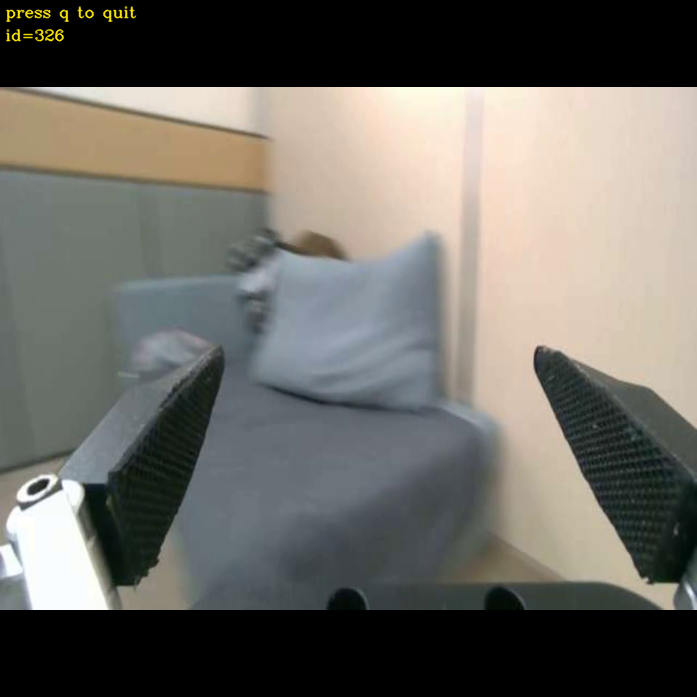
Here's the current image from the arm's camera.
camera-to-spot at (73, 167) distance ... 141 centimeters
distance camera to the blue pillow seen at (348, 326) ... 110 centimeters
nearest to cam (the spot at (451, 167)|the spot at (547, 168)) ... the spot at (547, 168)
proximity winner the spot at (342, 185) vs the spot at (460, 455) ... the spot at (460, 455)
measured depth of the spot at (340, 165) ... 138 centimeters
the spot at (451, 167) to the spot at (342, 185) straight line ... 51 centimeters
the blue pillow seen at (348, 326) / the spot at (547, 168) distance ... 60 centimeters
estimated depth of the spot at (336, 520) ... 62 centimeters
